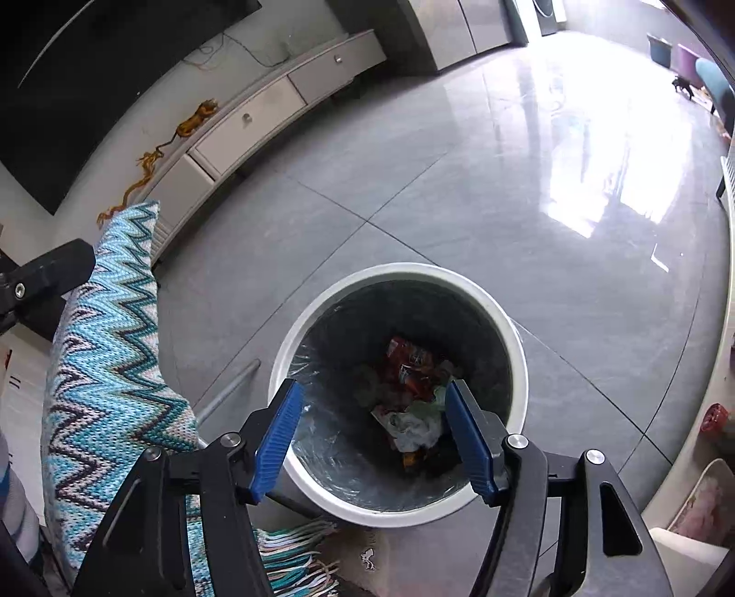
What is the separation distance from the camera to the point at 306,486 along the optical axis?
0.217 meters

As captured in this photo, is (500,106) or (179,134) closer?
(500,106)

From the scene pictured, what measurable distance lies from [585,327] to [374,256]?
0.481m

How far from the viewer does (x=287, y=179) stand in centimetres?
104.6

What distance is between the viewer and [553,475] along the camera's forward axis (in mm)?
62

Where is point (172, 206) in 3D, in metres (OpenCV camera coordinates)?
(-0.950, -0.502, 1.038)

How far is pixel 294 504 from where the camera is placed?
1.335 feet

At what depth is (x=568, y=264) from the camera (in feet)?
1.514

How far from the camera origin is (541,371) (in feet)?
1.335

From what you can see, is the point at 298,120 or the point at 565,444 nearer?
the point at 565,444

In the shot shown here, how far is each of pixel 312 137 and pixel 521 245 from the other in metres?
1.139

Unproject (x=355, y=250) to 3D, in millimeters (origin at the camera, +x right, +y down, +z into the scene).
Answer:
(-43, -152, 692)

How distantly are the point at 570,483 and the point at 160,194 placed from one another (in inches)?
59.33

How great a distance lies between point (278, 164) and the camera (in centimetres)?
117.3

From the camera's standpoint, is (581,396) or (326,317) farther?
(581,396)

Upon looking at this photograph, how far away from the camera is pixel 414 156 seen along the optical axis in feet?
2.589

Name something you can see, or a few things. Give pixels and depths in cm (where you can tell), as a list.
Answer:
- zigzag blanket (105, 344)
- trash (413, 390): 35.6 cm

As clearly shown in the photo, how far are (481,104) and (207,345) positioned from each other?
130.4cm
